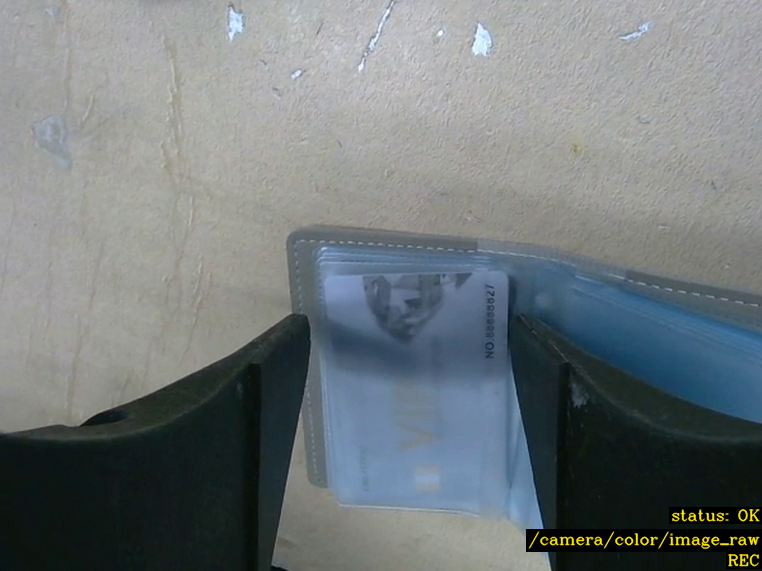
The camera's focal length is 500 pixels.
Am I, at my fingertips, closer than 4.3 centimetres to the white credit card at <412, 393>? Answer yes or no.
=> yes
